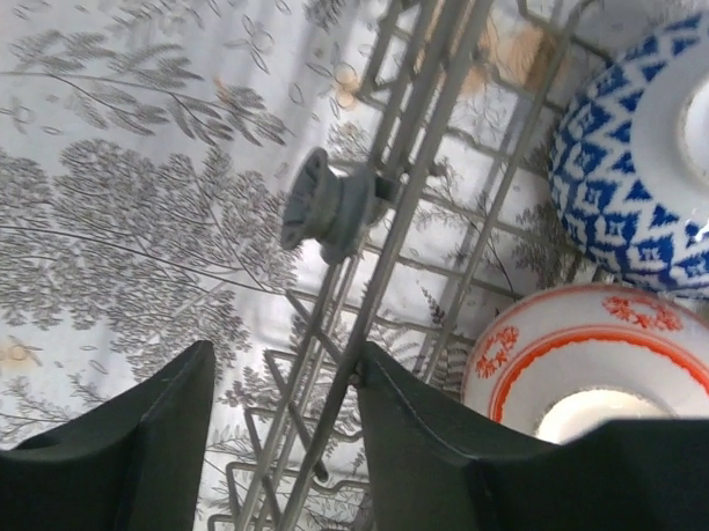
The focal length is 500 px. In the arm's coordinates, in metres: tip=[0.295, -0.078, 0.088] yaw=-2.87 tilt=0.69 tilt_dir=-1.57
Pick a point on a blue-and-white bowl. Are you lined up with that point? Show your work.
Blue-and-white bowl: pixel (669, 144)
Spot straight below the gripper: (251, 288)
Error right in the image: about 0.132 m
Error up in the image: about 0.061 m
Image right, in the arm's axes = (cos(yaw), sin(yaw)) = (cos(-2.87), sin(-2.87)) = (-0.963, -0.268)
Image up, in the arm's axes = (-sin(yaw), cos(yaw)) = (0.268, -0.963)
Move = error right * image right + error up * image up = 0.132 * (-0.963, -0.268) + 0.061 * (0.268, -0.963) = (-0.111, -0.094) m
Target = tip + move = (0.295, -0.078) + (-0.111, -0.094) = (0.184, -0.172) m
Length of the move = sqrt((-0.111)^2 + (-0.094)^2) = 0.145 m
Lined up (within 0.02 m)? 0.145 >= 0.02, so no
